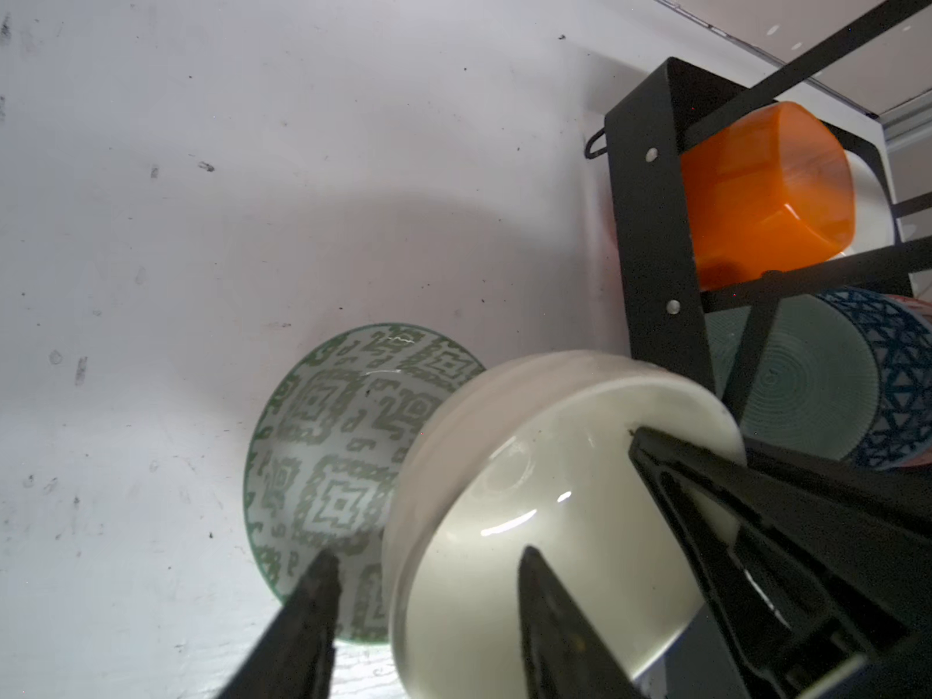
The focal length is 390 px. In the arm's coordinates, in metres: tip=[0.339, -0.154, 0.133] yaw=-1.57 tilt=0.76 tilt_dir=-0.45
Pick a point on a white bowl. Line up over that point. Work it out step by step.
White bowl: pixel (519, 472)
Going straight down, the gripper lands at: (338, 497)
Gap right in the image ≈ 0.057 m
Gap up in the image ≈ 0.015 m
Image right, in the arm's axes = (cos(yaw), sin(yaw)) = (cos(-1.57), sin(-1.57)) = (0.001, -1.000)
Image up, in the arm's axes = (-sin(yaw), cos(yaw)) = (1.000, 0.001)
Move = gap right × image right + gap up × image up = 0.057 × (0.001, -1.000) + 0.015 × (1.000, 0.001) = (0.015, -0.057) m
Goal = tip + move = (0.339, -0.154) + (0.015, -0.057) = (0.354, -0.211) m
Distance to move = √(0.015² + (-0.057)²) = 0.059 m
Already lined up (within 0.02 m)? 0.059 ≥ 0.02, so no
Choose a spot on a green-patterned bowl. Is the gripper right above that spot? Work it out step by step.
Green-patterned bowl: pixel (352, 403)
Going straight down, the gripper lands at: (338, 497)
Gap right in the image ≈ 0.006 m
Gap up in the image ≈ 0.042 m
Image right, in the arm's axes = (cos(yaw), sin(yaw)) = (cos(-1.57), sin(-1.57)) = (0.001, -1.000)
Image up, in the arm's axes = (-sin(yaw), cos(yaw)) = (1.000, 0.001)
Move = gap right × image right + gap up × image up = 0.006 × (0.001, -1.000) + 0.042 × (1.000, 0.001) = (0.042, -0.006) m
Goal = tip + move = (0.339, -0.154) + (0.042, -0.006) = (0.381, -0.160) m
Distance to move = √(0.042² + (-0.006)²) = 0.042 m
Lined up (within 0.02 m)? 0.042 ≥ 0.02, so no
